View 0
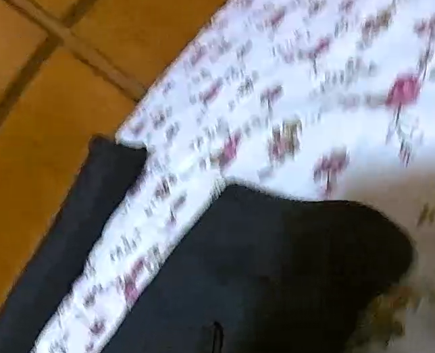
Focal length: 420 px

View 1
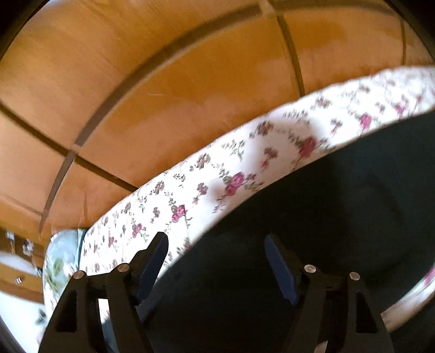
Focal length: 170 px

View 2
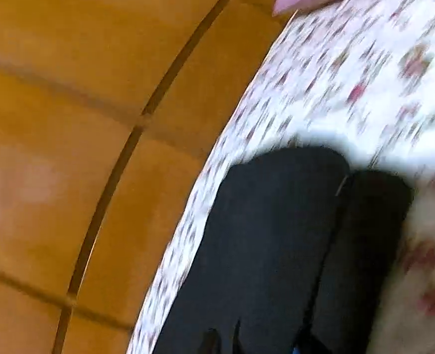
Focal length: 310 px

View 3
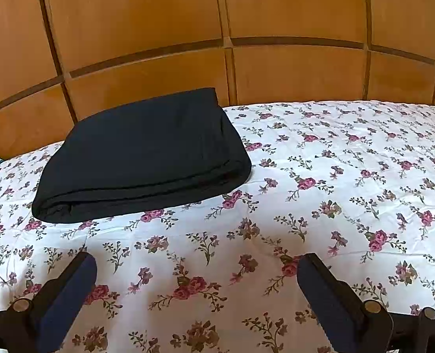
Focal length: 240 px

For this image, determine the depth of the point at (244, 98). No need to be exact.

Roughly 0.54 metres.

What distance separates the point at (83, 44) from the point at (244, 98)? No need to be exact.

Roughly 0.39 metres.

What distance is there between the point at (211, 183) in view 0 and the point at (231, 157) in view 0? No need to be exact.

Roughly 0.02 metres.

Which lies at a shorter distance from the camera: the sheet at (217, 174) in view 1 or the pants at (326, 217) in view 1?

The pants.

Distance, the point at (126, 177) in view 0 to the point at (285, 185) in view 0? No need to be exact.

Roughly 0.19 metres.

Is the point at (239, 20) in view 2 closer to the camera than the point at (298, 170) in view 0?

No.

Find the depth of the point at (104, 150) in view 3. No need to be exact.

Roughly 0.31 metres.

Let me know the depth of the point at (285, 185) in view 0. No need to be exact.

Roughly 0.19 metres.

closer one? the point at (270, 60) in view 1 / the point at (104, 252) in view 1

The point at (270, 60) in view 1.

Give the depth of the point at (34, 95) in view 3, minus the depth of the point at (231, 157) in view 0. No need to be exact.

0.20 metres.

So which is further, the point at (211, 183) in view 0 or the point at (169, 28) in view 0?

The point at (169, 28) in view 0.

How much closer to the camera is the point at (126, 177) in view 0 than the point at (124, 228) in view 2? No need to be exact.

0.19 metres.

